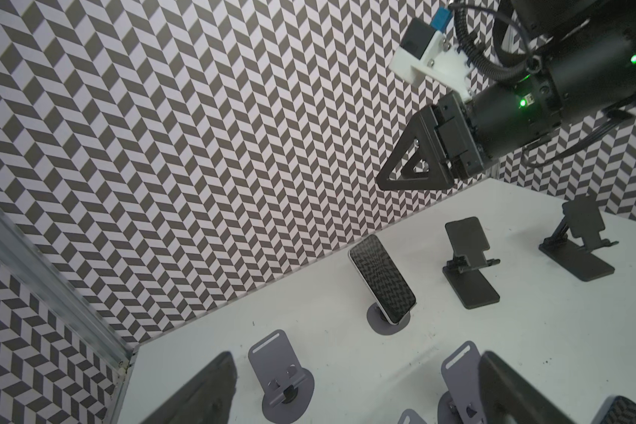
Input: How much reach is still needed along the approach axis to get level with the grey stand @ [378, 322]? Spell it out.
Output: twenty-eight centimetres
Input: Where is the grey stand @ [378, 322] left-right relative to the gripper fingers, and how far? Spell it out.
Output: six centimetres to the right
